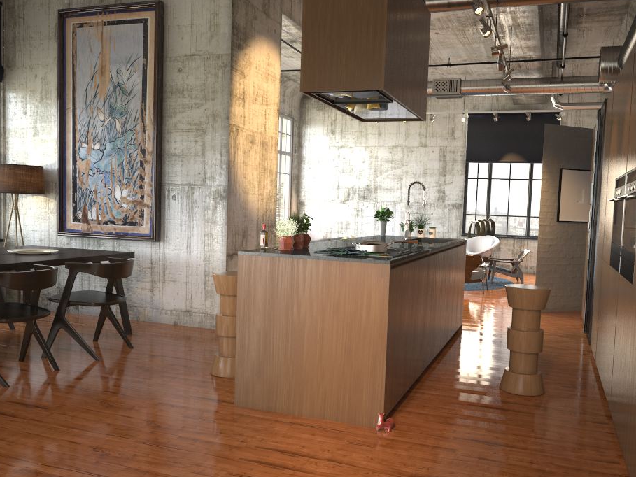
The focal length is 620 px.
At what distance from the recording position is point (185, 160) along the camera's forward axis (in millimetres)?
8133

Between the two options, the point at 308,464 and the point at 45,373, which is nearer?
the point at 308,464

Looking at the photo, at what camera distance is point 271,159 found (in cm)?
911

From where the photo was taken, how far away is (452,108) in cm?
1787

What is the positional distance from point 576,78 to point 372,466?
1123cm

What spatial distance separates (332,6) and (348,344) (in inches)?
99.7

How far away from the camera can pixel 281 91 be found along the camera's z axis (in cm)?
1815

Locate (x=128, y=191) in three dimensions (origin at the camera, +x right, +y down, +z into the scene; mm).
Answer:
(-2548, -633, 8396)

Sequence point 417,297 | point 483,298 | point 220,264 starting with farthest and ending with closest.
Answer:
point 483,298 > point 220,264 > point 417,297

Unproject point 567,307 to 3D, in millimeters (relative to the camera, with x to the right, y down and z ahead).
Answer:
(4269, 1181, 10537)

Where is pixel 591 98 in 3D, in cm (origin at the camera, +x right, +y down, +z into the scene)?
(732, -373, 1656)

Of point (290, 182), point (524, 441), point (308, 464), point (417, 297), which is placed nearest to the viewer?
point (308, 464)

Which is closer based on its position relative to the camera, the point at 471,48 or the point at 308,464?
the point at 308,464

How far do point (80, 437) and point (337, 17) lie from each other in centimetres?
352

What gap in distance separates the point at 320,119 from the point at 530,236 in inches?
283

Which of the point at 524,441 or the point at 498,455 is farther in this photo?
the point at 524,441

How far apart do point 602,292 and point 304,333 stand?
11.2 feet

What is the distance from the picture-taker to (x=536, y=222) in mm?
17258

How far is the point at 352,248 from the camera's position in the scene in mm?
5529

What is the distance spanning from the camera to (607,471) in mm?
3927

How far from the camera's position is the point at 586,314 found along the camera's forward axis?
819 cm

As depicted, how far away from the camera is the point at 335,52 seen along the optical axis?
4.67m

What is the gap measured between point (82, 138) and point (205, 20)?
7.81 feet
